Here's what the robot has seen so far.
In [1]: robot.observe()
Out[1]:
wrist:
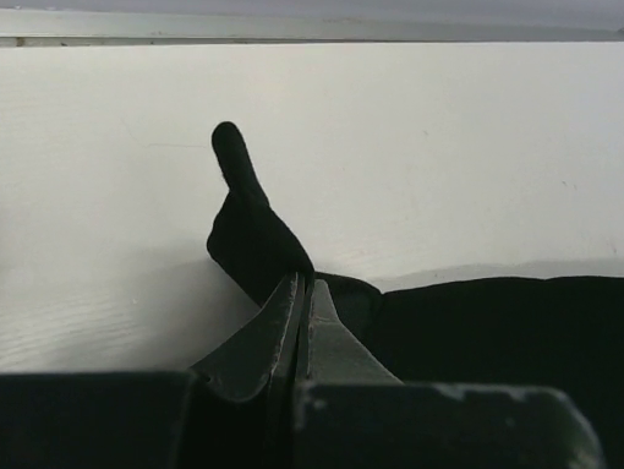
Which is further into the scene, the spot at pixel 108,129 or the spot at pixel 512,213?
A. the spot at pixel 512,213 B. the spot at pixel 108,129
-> A.
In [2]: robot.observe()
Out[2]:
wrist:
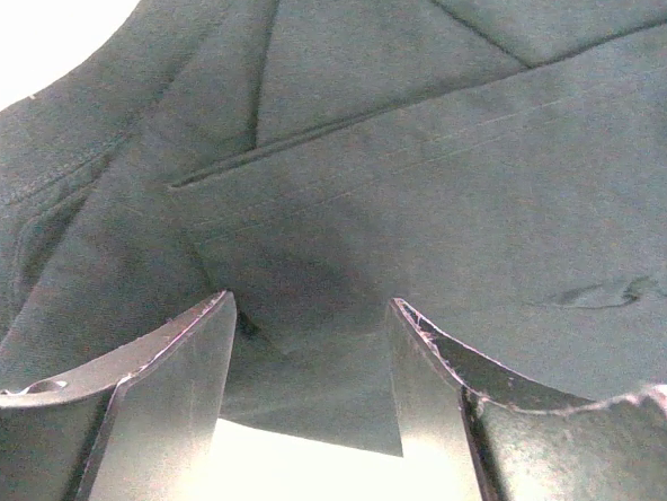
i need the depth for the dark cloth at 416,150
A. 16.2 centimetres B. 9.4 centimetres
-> A.
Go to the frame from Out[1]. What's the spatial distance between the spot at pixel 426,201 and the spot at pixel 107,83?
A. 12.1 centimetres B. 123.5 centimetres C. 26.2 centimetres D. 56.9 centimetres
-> C.
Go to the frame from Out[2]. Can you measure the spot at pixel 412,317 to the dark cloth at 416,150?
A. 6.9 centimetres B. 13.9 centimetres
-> A.
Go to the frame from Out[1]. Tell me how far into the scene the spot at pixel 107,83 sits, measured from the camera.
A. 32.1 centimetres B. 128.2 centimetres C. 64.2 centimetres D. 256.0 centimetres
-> A.
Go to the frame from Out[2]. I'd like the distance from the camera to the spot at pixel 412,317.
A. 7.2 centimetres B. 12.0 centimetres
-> B.
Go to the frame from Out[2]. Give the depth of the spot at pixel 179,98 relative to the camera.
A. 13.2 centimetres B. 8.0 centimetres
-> A.
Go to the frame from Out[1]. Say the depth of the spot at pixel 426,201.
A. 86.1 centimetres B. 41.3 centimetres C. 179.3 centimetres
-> B.
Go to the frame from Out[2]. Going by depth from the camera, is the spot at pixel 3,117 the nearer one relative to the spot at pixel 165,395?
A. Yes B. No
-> B.
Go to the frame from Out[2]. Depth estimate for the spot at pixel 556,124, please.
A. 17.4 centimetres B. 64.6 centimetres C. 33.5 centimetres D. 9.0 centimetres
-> A.
